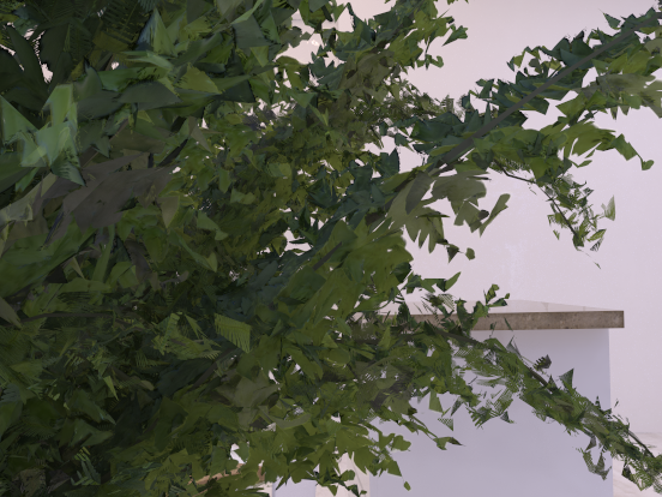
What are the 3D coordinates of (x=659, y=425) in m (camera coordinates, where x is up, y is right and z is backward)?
(-1.02, 1.88, -6.28)

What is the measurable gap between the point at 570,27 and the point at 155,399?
21.0 feet

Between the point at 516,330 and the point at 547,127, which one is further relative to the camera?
the point at 516,330

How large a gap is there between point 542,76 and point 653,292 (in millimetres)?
6335

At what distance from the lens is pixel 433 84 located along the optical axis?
627cm

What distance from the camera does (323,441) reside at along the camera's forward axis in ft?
0.80

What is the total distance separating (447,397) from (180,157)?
276 centimetres

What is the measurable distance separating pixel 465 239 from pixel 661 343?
49.9 inches

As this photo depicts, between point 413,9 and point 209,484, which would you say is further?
point 413,9

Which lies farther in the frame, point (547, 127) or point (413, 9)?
point (413, 9)

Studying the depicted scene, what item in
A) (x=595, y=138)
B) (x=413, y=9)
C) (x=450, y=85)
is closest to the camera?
(x=595, y=138)

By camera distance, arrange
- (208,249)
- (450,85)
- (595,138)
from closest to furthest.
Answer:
1. (595,138)
2. (208,249)
3. (450,85)

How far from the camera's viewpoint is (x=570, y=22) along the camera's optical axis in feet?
20.7

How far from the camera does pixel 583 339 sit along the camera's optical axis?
294 centimetres

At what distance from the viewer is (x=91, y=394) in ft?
0.64

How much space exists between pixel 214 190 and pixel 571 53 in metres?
0.10

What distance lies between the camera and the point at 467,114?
0.74 ft

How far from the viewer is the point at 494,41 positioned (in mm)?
6289

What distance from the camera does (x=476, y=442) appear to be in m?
2.92

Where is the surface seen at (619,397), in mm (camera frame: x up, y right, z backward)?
(-860, 1652, -6272)

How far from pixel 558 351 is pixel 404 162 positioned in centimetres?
341

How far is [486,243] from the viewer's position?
626cm

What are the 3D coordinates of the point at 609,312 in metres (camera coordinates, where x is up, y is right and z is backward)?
(-0.17, 0.72, -2.81)
